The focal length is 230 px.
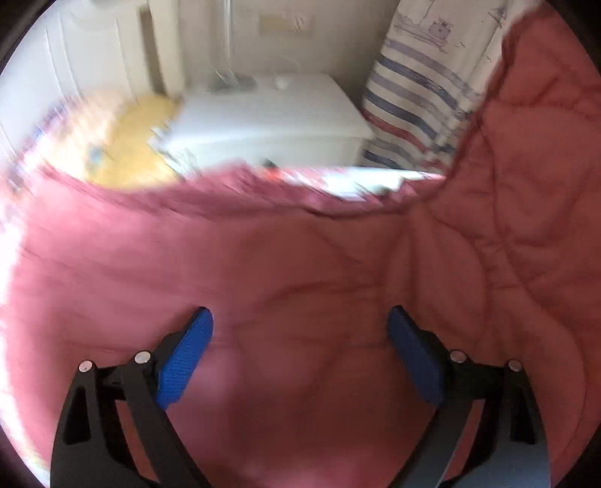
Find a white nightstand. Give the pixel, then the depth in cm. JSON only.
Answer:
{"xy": [271, 116], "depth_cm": 51.3}

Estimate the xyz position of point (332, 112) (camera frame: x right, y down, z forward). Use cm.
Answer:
(8.9, -36.7, 55.2)

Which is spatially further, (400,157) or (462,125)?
(400,157)

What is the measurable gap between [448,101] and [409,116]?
0.449ft

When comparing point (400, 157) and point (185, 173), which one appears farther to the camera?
point (400, 157)

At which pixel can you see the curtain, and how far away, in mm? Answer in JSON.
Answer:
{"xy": [417, 94], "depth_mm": 466}

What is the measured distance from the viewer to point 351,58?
0.633 m

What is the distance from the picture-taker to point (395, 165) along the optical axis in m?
0.689

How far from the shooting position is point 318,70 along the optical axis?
670 millimetres

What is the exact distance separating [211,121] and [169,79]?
1.086 ft

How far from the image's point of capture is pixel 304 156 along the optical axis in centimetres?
57.3

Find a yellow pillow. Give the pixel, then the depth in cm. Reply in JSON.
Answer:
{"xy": [127, 149], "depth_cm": 44.8}

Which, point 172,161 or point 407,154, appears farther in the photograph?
point 407,154

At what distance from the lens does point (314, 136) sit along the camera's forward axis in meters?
0.519

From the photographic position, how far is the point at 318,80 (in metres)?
0.654

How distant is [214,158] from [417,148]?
0.568m

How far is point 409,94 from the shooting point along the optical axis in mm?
475

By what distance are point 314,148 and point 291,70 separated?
1.317 ft

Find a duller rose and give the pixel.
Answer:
(300,262)

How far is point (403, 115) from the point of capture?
52.8 centimetres

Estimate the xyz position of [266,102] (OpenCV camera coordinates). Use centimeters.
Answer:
(-9.0, -39.9, 54.6)
